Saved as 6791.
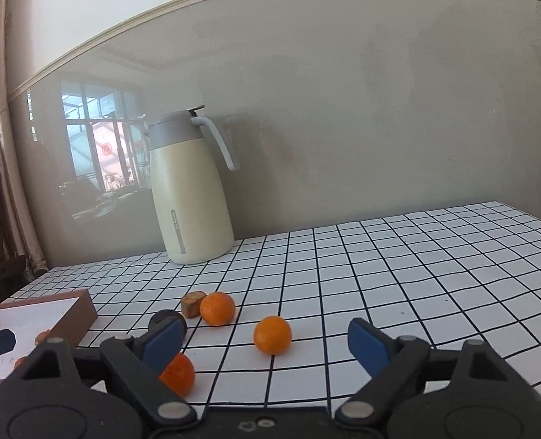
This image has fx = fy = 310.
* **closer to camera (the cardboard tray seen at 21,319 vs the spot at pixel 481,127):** the cardboard tray seen at 21,319
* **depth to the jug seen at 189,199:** 20.5 inches
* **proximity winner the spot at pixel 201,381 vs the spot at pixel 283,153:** the spot at pixel 201,381
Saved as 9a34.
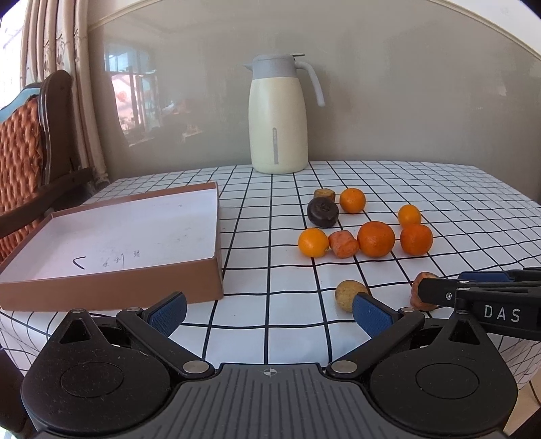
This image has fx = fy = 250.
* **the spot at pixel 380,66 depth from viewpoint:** 20.7 inches
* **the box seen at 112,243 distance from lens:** 12.6 inches
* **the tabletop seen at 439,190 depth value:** 17.2 inches
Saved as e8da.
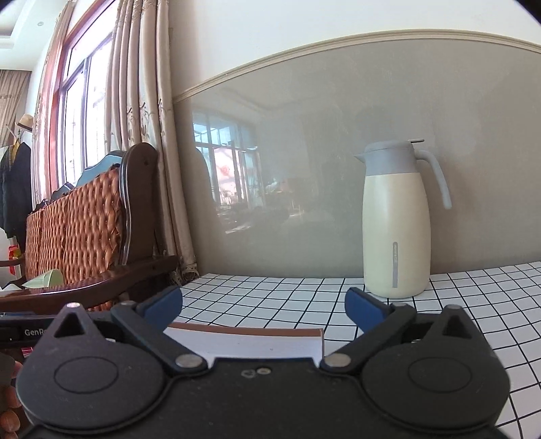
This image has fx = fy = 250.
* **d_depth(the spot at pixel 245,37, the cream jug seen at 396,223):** 8.2 inches
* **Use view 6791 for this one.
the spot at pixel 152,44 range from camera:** 23.4 inches
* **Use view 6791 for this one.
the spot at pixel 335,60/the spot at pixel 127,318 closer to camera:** the spot at pixel 127,318
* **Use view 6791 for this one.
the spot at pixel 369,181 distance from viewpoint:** 24.2 inches
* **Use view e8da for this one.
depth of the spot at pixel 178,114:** 27.7 inches
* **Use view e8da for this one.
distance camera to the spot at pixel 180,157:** 28.5 inches
